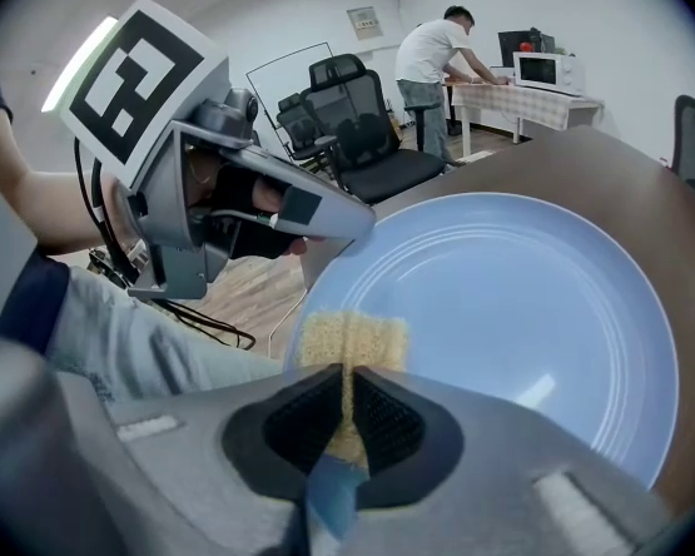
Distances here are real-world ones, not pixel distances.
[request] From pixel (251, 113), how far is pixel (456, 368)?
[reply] The 3D distance between pixel (251, 113) and pixel (456, 368) comes to 23.4 cm.
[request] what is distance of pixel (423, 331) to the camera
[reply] In camera coordinates, pixel (423, 331) has a depth of 12.9 cm.
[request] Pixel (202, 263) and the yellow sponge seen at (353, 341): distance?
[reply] The Euclidean distance from pixel (202, 263) to the yellow sponge seen at (353, 341) measures 11.1 cm.
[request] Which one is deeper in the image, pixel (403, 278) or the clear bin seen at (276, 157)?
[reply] I can't see the clear bin here.
